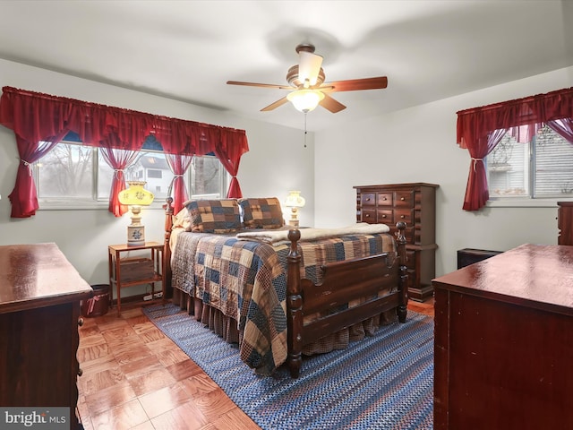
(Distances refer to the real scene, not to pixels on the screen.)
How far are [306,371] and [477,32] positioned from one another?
110 inches

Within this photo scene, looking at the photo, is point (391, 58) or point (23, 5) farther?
point (391, 58)

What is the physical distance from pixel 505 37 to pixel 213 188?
3.47 m

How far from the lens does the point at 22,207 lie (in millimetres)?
2660

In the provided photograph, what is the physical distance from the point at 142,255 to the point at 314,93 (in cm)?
262

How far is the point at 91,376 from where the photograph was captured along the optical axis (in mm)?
1872

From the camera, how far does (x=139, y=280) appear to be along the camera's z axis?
3.05m

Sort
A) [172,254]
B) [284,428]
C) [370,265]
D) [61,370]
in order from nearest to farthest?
[61,370] → [284,428] → [370,265] → [172,254]

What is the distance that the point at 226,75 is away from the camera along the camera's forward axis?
2.99 meters

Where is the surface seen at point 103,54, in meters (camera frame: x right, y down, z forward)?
(-1.60, -1.41, 2.56)

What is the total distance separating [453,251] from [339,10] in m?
2.96

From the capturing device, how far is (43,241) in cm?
281

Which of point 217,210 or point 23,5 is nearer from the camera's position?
point 23,5

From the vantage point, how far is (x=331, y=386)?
1752 mm

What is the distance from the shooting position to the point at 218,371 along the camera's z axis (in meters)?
1.93

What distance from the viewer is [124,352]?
2.19 m

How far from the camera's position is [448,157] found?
3.62 metres

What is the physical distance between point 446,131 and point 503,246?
1.51 m

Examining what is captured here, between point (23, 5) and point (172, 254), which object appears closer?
point (23, 5)

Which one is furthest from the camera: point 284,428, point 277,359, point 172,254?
point 172,254

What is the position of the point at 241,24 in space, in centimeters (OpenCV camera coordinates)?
(-33, -140, 216)

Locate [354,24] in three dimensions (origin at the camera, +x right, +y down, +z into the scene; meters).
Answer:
(0.51, -1.40, 2.16)

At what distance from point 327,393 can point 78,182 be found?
10.3 feet
